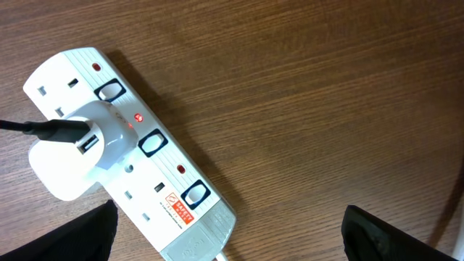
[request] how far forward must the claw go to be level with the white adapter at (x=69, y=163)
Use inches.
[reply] 2.3 in
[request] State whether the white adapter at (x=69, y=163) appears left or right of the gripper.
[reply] Left
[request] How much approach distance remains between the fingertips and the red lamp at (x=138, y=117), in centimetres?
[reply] 10.5 cm
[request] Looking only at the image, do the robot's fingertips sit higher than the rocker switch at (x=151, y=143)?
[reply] No
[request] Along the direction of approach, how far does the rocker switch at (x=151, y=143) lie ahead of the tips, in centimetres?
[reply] 9.4 cm
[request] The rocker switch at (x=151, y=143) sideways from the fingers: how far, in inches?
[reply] Left 2.5 in
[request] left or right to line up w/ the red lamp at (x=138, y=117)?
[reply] Left
